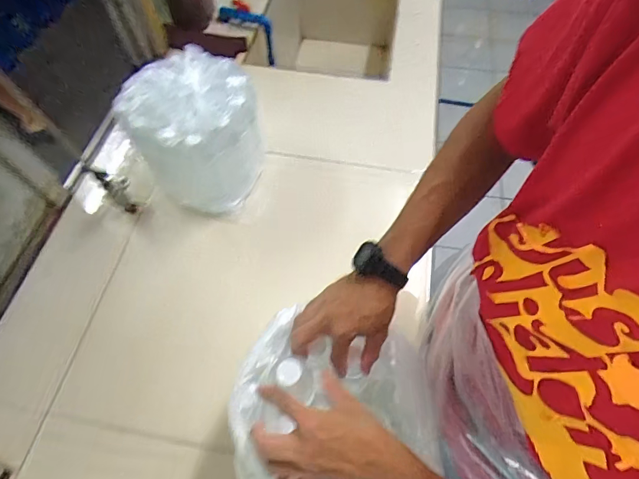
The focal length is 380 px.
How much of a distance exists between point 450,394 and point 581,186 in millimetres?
341

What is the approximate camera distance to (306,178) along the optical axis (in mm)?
857

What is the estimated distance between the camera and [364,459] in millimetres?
354

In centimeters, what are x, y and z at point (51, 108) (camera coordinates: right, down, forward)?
(-94.0, -46.0, 133.5)

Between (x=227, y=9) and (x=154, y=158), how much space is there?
605 mm

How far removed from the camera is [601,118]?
226 mm

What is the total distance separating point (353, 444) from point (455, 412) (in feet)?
0.62

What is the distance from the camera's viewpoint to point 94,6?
94.6cm

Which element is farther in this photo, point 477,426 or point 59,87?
point 59,87

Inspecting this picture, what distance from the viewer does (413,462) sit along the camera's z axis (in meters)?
0.35

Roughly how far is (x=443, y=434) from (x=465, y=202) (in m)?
0.32

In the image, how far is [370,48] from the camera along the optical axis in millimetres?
1735

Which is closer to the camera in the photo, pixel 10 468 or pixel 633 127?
pixel 633 127

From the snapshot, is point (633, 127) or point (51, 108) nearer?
point (633, 127)

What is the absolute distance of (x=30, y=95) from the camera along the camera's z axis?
1.29m

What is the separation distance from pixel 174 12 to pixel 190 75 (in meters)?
0.51

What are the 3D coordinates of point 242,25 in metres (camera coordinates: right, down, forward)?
(-0.217, -0.601, 1.070)

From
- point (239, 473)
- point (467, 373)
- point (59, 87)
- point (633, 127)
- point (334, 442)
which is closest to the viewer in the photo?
point (633, 127)

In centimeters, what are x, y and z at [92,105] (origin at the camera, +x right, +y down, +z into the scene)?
(-78.7, -46.3, 131.9)

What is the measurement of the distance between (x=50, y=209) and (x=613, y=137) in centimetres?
91.8

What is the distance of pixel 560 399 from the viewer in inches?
11.30

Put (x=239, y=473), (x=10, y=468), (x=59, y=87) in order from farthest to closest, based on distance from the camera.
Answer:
(x=59, y=87) > (x=10, y=468) > (x=239, y=473)

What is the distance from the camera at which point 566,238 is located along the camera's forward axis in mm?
262
